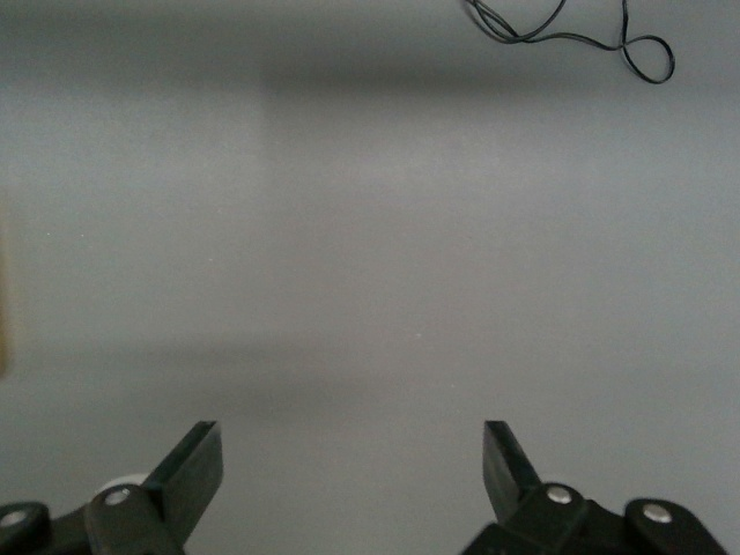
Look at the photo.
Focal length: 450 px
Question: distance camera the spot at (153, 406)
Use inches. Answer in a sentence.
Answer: The z-distance from the camera to the spot at (153, 406) is 24.0 inches.

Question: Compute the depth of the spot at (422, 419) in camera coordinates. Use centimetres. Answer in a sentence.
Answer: Along the camera's viewing axis, the spot at (422, 419) is 62.6 centimetres out.

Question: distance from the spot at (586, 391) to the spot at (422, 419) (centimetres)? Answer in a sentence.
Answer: The real-world distance between the spot at (586, 391) and the spot at (422, 419) is approximately 23.6 centimetres.

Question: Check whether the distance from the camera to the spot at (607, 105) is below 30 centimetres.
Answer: No.

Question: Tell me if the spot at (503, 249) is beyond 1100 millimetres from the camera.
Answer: No.

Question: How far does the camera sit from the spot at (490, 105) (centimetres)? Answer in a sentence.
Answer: The spot at (490, 105) appears at a camera distance of 57.5 centimetres.

